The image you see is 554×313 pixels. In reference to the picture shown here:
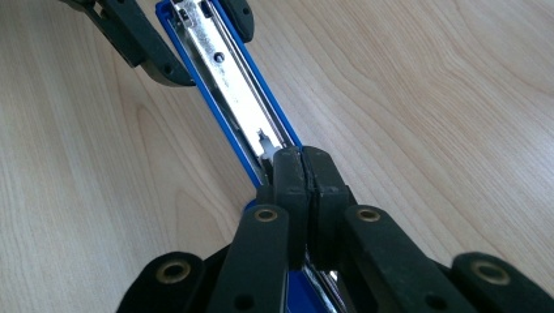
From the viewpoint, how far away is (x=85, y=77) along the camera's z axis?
17.4 cm

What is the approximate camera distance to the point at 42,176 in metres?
0.151

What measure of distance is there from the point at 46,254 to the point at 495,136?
24.6cm

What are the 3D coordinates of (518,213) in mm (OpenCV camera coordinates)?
(125, 30, 146)

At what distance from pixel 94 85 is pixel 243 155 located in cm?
13.2

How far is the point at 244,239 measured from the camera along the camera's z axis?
0.062 metres

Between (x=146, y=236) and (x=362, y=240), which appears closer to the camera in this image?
(x=362, y=240)

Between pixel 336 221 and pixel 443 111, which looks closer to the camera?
pixel 336 221

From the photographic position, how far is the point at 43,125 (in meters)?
0.162

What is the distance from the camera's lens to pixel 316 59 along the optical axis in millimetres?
180

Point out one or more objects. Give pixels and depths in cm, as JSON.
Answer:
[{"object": "white pusher", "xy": [265, 148], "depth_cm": 9.9}, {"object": "channel", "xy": [229, 84], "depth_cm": 9.7}]

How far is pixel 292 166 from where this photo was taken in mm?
88

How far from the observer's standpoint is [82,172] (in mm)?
152

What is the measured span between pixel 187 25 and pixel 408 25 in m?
0.152

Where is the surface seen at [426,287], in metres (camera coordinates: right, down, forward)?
(0.026, 0.023, 0.050)

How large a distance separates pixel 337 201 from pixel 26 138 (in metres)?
0.179

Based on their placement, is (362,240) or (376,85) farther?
(376,85)

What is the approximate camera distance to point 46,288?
0.132 m
